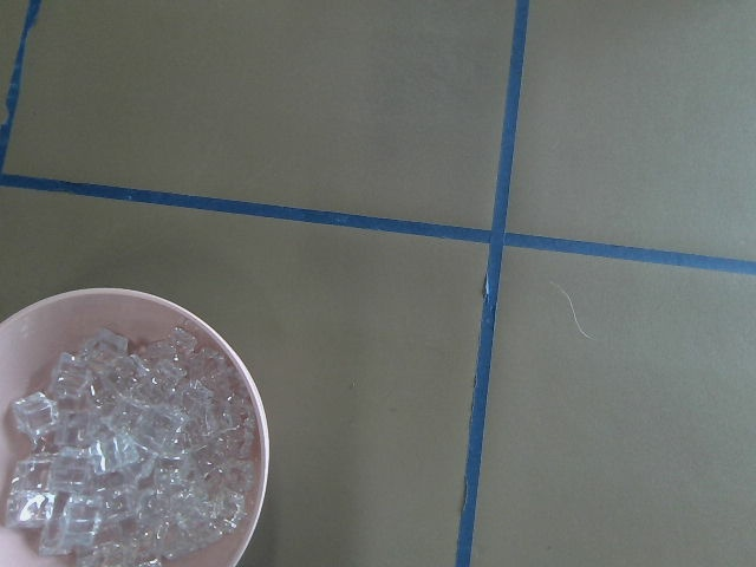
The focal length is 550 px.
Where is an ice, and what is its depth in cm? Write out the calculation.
Position in the image: (36, 412)
Opposite edges: (28, 397), (44, 432)
Size in the image = sqrt((44 - 28)**2 + (432 - 397)**2) = 38 px
Actual size ~ 2.7 cm
Depth = focal length * actual size / size in the image = 550 * 2.7 / 38 = 39.1 cm
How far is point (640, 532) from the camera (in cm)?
39.2
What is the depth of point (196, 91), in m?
0.443
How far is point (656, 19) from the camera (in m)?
0.440
